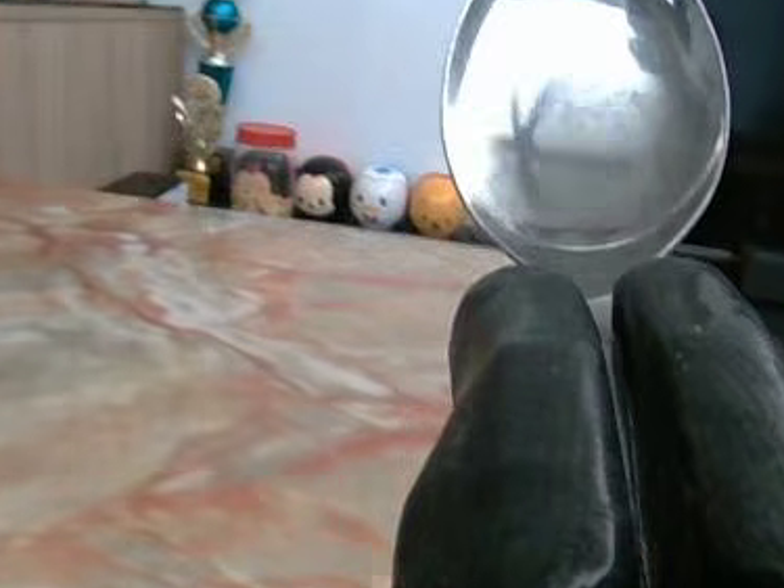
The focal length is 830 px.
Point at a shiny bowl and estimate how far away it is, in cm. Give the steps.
Position in the image: (584, 95)
Edge pixels: (455, 38), (722, 171)
Size in the image = sqrt((722 - 455)^2 + (171 - 38)^2) = 298 px
Actual size ≈ 4.2 cm
Distance from the camera = focal length * actual size / size in the image = 830 * 4.2 / 298 = 11.7 cm
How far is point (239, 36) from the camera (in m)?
1.481
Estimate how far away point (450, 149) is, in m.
0.118
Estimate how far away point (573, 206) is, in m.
0.116
